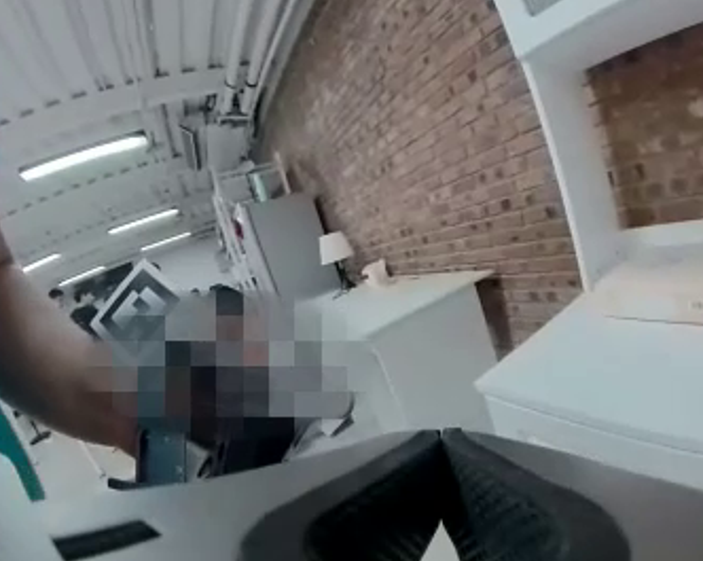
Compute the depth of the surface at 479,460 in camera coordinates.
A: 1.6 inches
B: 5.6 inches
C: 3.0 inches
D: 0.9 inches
C: 3.0 inches
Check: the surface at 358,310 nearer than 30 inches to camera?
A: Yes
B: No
B: No
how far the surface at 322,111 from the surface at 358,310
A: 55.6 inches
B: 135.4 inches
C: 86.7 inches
A: 55.6 inches
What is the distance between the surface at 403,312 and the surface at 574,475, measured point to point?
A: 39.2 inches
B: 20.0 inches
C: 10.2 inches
A: 39.2 inches
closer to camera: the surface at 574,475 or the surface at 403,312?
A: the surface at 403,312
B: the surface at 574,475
B: the surface at 574,475
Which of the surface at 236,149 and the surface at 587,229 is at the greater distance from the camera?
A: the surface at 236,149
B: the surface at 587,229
A: the surface at 236,149
